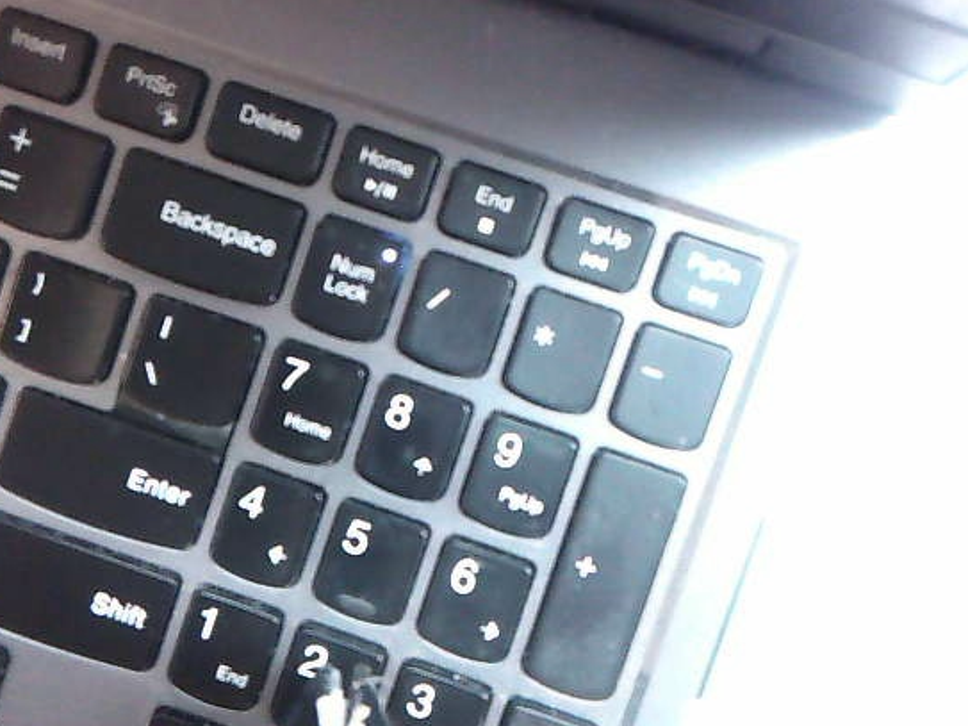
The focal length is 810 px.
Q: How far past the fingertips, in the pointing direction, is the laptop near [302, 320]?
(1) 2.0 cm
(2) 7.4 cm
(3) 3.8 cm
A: 3
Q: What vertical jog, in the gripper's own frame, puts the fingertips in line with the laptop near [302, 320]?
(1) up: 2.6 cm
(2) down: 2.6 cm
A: 1
